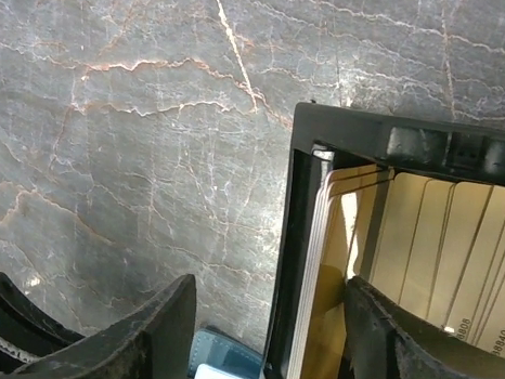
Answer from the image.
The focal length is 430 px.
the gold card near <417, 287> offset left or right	Right: 6 centimetres
